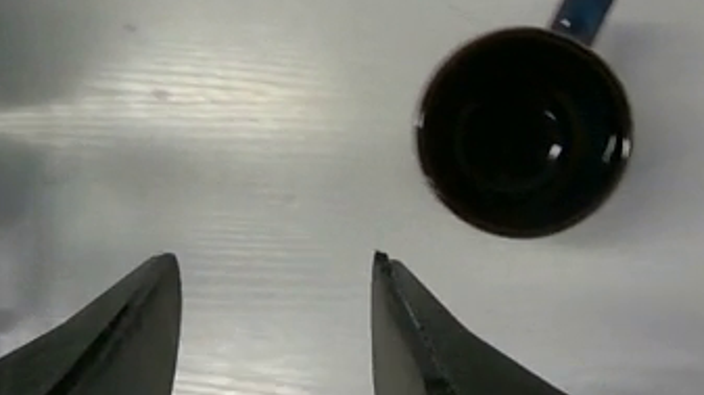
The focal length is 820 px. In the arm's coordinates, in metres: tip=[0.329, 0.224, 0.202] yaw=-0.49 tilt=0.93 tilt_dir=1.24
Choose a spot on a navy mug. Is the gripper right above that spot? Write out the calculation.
Navy mug: pixel (525, 128)
Where the gripper would land: (389, 239)
Error right in the picture ≈ 0.054 m
Error up in the picture ≈ 0.043 m
Picture right, in the arm's axes = (cos(yaw), sin(yaw)) = (cos(-0.49), sin(-0.49)) = (0.882, -0.471)
Picture up, in the arm's axes = (-sin(yaw), cos(yaw)) = (0.471, 0.882)
Move = error right × picture right + error up × picture up = 0.054 × (0.882, -0.471) + 0.043 × (0.471, 0.882) = (0.068, 0.012) m
Goal = tip + move = (0.329, 0.224) + (0.068, 0.012) = (0.397, 0.236) m
Length of the move = √(0.068² + 0.012²) = 0.069 m
Lined up (within 0.02 m)? 0.069 ≥ 0.02, so no
